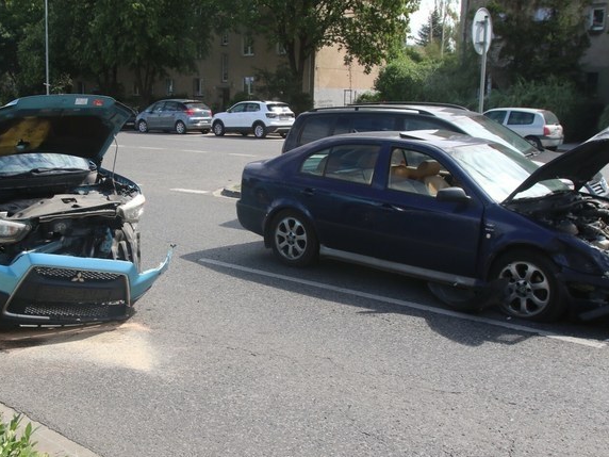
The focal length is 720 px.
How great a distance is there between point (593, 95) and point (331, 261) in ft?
98.5

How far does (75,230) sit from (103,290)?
0.58 meters

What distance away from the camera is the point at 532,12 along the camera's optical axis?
106 feet

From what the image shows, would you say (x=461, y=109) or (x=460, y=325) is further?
(x=461, y=109)

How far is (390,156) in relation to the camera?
7459 mm

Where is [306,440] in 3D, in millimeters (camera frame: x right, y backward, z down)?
(8, -4075, 1195)

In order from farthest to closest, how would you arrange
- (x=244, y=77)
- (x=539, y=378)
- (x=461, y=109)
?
(x=244, y=77) > (x=461, y=109) > (x=539, y=378)

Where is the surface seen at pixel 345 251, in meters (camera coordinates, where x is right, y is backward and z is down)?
(0.43, -7.64, 0.25)

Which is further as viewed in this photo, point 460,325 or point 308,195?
point 308,195

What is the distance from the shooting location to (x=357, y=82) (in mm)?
48750

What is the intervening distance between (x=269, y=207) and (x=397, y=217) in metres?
1.76

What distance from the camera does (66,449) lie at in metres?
3.80

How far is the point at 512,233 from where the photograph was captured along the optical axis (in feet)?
21.0

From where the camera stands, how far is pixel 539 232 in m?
6.26

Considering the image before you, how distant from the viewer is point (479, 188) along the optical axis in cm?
680

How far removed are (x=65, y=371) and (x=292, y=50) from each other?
3861 centimetres

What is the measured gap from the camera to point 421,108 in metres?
10.5

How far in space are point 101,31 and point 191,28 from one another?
17.8 feet

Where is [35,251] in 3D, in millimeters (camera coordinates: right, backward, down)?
(-2056, -5406, 179)

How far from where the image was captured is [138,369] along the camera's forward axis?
507 cm

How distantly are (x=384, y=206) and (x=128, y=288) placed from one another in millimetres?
2768

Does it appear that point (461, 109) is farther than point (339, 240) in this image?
Yes

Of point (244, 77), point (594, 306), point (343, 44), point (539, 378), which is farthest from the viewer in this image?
point (244, 77)
